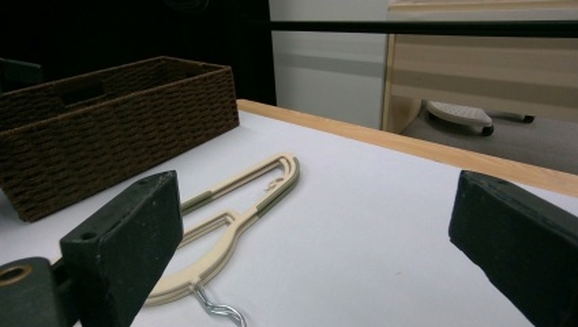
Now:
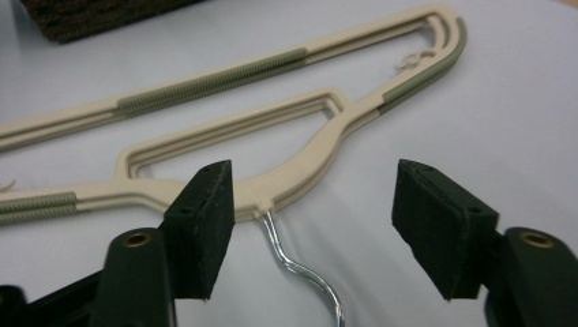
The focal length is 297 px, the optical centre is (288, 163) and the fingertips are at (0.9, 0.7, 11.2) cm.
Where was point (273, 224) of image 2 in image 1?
[202, 291]
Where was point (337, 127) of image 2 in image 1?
[232, 229]
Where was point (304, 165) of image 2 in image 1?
[216, 253]
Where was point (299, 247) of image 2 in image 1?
[220, 301]
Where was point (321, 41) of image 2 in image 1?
[219, 184]
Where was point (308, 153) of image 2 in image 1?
[218, 247]
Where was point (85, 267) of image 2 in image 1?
out of view
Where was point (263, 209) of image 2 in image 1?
[194, 282]
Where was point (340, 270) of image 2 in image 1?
[249, 308]
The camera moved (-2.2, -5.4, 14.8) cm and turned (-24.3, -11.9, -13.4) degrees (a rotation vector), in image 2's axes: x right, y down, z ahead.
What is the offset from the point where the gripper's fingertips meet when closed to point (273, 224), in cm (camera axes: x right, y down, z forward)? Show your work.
In image 1: (202, 291)
Lens distortion: small
With the camera's turn undone = (202, 291) rotated by (24.3, 11.9, 13.4) degrees = (260, 143)
Parallax in y = 143 - 224 = -81 px
Pixels from centre = 143 - 163 = -20 px
Depth = (focal length * move down - pixels from centre * move ahead) / parallax = (297 * (-5.4) - (-20) * 14.8) / (-81) = (-1603.8 - (-296)) / (-81) = -1307.8 / (-81) = 16.1 cm
Right of the camera = (x - centre x) * depth / focal length = (273 - 288) * 16.1 / 297 = -0.8 cm
Down from the camera = (y - centre y) * depth / focal length = (224 - 163) * 16.1 / 297 = 3.3 cm
Offset = (right, down, depth) - fingertips = (-0.8, 3.3, 16.1) - (0.9, 0.7, 11.2) = (-1.7, 2.6, 4.9) cm
If I closed now, would that point be between the fingertips? no
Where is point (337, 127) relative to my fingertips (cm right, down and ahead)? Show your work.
In image 1: (232, 229)
Lens distortion: small
With the camera's turn undone = (232, 229) rotated by (24.3, 11.9, 13.4) degrees = (296, 94)
Parallax in x = 296 - 337 = -41 px
Pixels from centre = 296 - 288 = 8 px
Depth = (focal length * move right - pixels from centre * move ahead) / parallax = (297 * (-2.2) - 8 * 14.8) / (-41) = (-653.4 - 118.4) / (-41) = -771.8 / (-41) = 18.8 cm
Right of the camera = (x - centre x) * depth / focal length = (337 - 288) * 18.8 / 297 = 3.1 cm
Down from the camera = (y - centre y) * depth / focal length = (127 - 163) * 18.8 / 297 = -2.3 cm
Offset = (right, down, depth) - fingertips = (3.1, -2.3, 18.8) - (0.9, 0.7, 11.2) = (2.2, -3.0, 7.6) cm
If I closed now, would that point be between the fingertips? no
